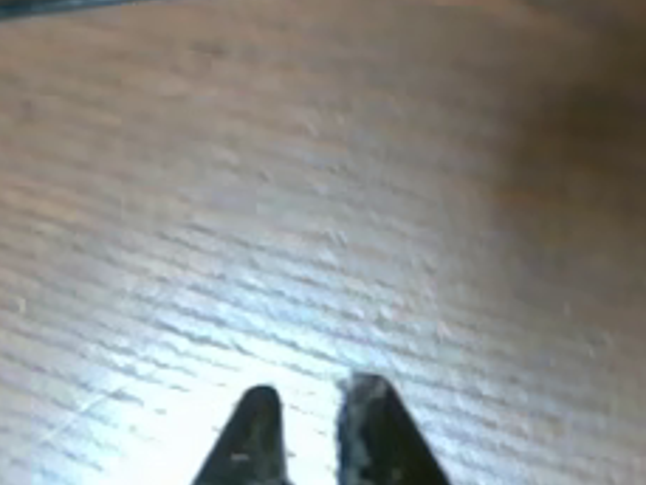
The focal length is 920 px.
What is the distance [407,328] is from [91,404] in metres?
0.061

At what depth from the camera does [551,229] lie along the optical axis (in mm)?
151

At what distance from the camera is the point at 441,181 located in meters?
0.154

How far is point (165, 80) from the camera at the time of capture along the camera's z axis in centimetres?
16.2

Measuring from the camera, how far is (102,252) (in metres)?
0.168

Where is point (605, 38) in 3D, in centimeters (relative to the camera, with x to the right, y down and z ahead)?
(4.5, -3.3, 14.6)

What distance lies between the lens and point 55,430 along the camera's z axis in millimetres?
174

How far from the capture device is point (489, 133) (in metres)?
0.151

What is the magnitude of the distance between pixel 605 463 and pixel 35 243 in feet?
0.350

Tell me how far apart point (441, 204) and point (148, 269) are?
2.13 inches

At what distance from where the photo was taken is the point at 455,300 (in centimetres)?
15.6

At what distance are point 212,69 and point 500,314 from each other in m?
0.065

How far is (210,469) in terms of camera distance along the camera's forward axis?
80mm

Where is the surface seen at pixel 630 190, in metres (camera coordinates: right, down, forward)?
(0.049, -0.009, 0.148)

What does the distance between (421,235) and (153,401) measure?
2.27 inches

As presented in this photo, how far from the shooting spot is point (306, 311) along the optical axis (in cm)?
16.1

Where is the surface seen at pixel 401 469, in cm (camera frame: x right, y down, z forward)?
(0.6, 1.9, 7.9)

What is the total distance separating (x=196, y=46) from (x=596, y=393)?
89 millimetres
